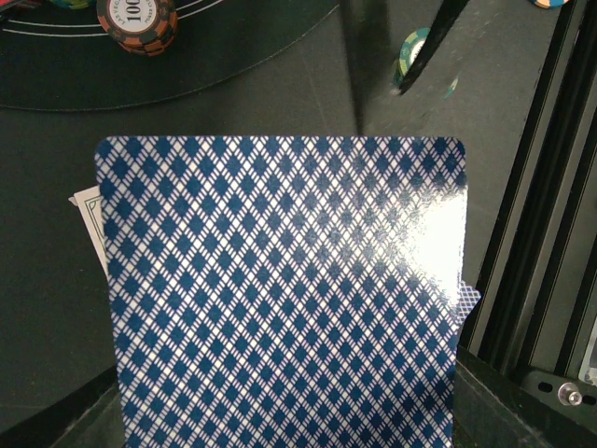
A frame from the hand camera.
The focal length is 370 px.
Depth estimate for the spot at pixel column 560, row 147, please. Use a full sentence.
The spot at pixel column 560, row 147 has a depth from the camera of 25.8 centimeters.
For this image, determine the depth of the spot at pixel column 455, row 379. Use a full sentence.
From the viewpoint of this photo, the spot at pixel column 455, row 379 is 7.3 centimeters away.
Give me the range from the camera to the spot at pixel column 526, row 102. Use a full sentence.
The picture puts the spot at pixel column 526, row 102 at a depth of 25.6 centimeters.
What's the z-distance of the spot at pixel column 559, row 21 from the camera? Use a full sentence.
The camera sees the spot at pixel column 559, row 21 at a depth of 25.8 centimeters.
Estimate depth: the spot at pixel column 584, row 150. Use a full sentence.
In this image, the depth of the spot at pixel column 584, row 150 is roughly 26.0 centimeters.
